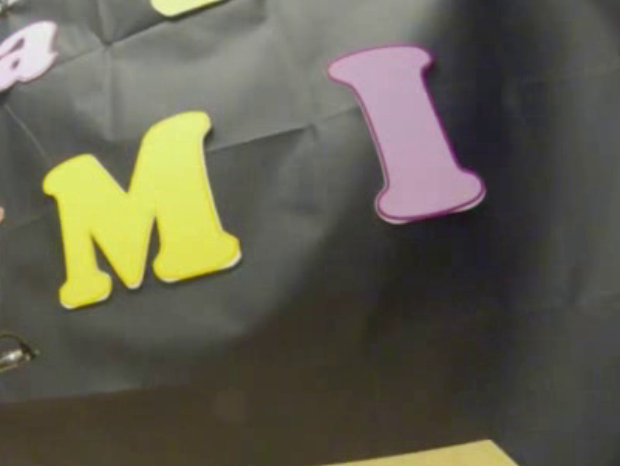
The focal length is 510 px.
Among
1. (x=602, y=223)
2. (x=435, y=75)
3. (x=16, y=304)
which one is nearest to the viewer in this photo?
(x=602, y=223)

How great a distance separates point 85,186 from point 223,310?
0.408 m

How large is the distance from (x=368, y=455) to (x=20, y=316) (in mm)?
702

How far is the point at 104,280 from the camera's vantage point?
799 millimetres

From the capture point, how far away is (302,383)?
67.6 cm

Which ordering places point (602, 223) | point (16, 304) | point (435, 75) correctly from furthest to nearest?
point (16, 304) > point (435, 75) > point (602, 223)

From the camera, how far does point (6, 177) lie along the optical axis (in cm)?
95.6

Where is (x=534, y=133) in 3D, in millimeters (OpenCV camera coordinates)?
(332, -180, 668)

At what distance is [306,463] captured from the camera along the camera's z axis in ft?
2.147

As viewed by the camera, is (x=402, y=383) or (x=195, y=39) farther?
(x=195, y=39)

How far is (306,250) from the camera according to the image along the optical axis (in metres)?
0.703

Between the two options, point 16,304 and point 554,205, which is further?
point 16,304

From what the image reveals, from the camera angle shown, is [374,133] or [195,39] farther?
[195,39]

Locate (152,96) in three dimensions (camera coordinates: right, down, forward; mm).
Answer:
(-284, -310, 895)

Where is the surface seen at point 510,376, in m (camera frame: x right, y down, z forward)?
(0.284, 0.203, 0.615)

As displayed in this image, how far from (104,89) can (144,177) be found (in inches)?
11.58

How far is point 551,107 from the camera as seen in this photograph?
0.668 metres

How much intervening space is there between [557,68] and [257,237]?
579 mm

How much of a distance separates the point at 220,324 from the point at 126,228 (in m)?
0.268

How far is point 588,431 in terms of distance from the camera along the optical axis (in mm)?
549

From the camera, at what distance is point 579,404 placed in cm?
56.5

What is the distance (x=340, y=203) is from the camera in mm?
703

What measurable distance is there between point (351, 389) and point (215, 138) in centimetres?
50.2
